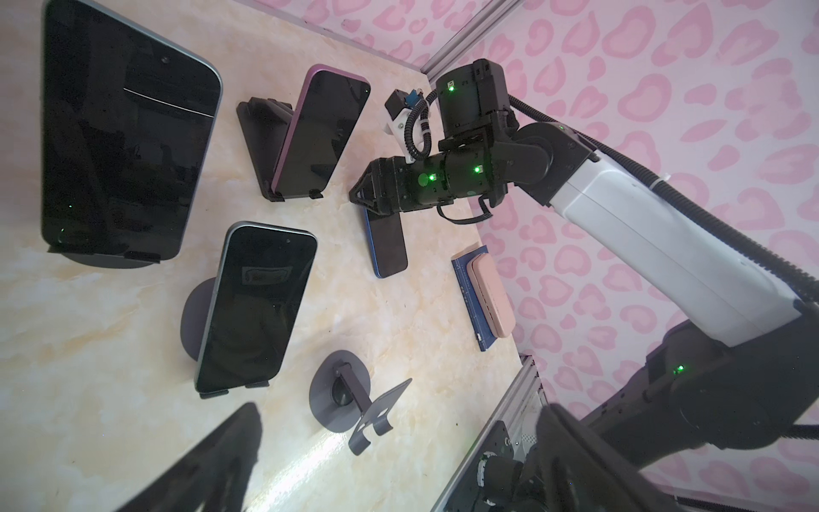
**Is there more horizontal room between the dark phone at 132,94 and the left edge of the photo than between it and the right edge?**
no

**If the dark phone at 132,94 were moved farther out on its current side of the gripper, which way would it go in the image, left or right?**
left

